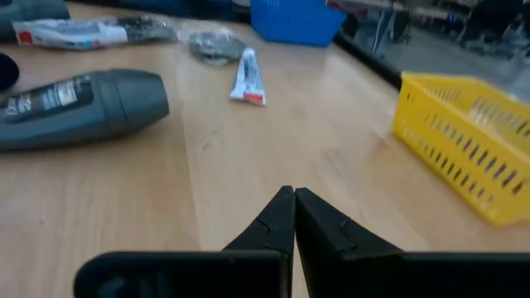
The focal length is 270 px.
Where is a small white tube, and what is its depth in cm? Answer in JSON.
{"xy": [248, 76], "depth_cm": 29.7}
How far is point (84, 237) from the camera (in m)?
0.134
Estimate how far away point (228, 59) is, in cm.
34.3
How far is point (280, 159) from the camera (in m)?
0.214
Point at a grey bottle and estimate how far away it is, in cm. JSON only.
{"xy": [83, 107], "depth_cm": 16.6}
